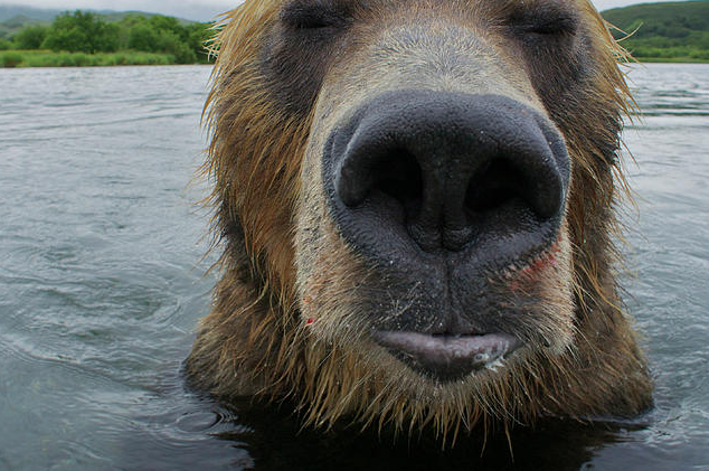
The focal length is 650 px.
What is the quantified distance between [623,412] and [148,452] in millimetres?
2401

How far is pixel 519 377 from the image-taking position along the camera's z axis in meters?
3.04

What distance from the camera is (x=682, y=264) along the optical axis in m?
6.33

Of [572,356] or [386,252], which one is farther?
[572,356]

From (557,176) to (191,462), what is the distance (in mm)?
2263

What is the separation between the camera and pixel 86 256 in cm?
641

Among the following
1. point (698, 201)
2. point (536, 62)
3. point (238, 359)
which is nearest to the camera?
point (536, 62)

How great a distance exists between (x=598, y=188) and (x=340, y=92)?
144cm

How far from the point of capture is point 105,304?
546 centimetres

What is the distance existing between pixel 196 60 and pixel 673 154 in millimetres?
56895

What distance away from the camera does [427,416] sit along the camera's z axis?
2.97m

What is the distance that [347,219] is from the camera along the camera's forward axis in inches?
75.6

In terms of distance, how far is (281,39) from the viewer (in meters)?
2.93

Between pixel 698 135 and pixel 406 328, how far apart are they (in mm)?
13144

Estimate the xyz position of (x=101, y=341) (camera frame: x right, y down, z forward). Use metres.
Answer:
(-1.84, 0.77, 4.76)

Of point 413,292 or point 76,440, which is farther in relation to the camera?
point 76,440

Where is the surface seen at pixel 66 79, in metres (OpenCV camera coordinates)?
(-13.59, -7.34, 30.26)

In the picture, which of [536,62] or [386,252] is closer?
[386,252]

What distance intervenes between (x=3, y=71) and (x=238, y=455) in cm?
4557

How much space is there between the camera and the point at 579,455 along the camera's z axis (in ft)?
10.3

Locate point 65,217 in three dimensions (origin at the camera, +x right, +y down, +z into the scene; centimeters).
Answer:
(-330, -21, 740)

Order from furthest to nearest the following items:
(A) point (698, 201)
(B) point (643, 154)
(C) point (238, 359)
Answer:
(B) point (643, 154) → (A) point (698, 201) → (C) point (238, 359)

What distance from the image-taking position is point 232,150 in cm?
318
